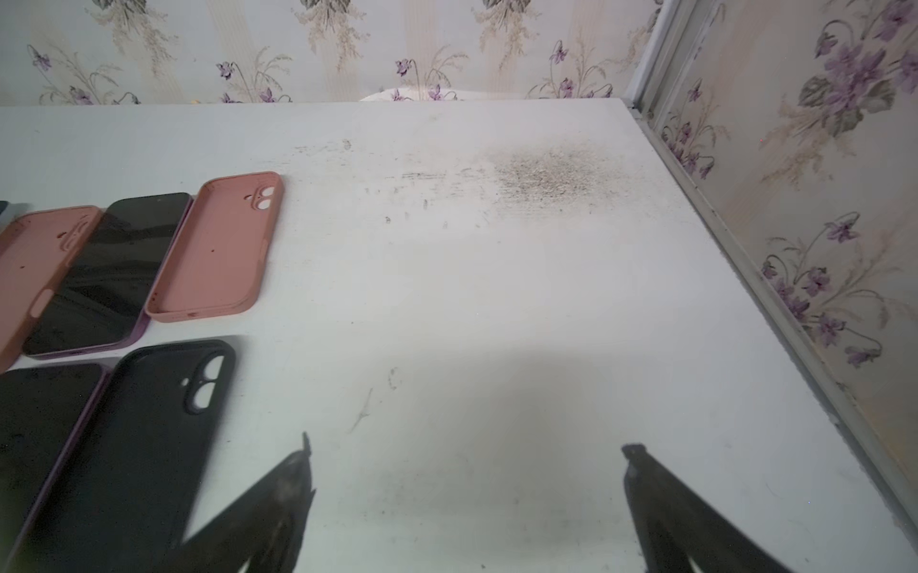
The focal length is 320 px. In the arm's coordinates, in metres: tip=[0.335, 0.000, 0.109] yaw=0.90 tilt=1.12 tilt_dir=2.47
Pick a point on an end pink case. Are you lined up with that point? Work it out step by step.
End pink case: pixel (219, 248)
Going straight down, the gripper lands at: (461, 506)
Error right in the picture ≈ -0.213 m
Error up in the picture ≈ 0.172 m
Picture right, in the arm's axes = (cos(yaw), sin(yaw)) = (cos(0.90), sin(0.90)) = (0.622, 0.783)
Picture up, in the arm's axes = (-sin(yaw), cos(yaw)) = (-0.783, 0.622)
Move = error right · picture right + error up · picture up = -0.213 · (0.622, 0.783) + 0.172 · (-0.783, 0.622) = (-0.267, -0.060) m
Goal = tip + move = (0.335, 0.000) + (-0.267, -0.060) = (0.068, -0.060) m
Length of the move = √((-0.267)² + (-0.060)²) = 0.274 m
Lined up (within 0.02 m)? 0.274 ≥ 0.02, so no
